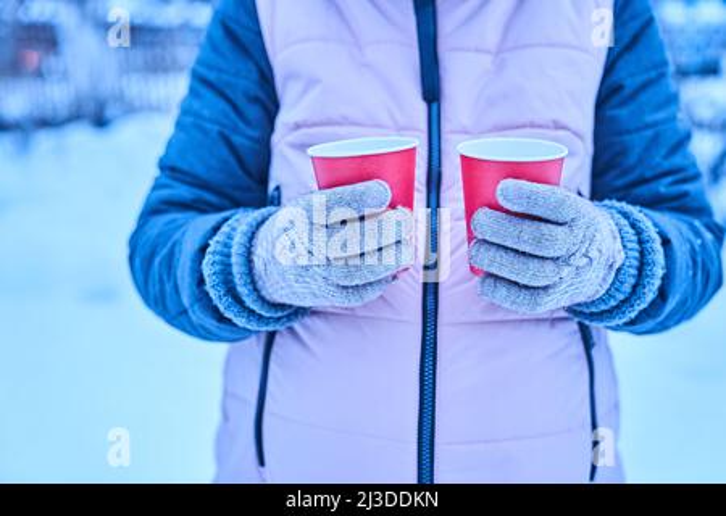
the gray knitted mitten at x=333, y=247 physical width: 10 cm
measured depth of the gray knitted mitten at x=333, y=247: 85 cm
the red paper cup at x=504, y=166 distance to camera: 82 cm
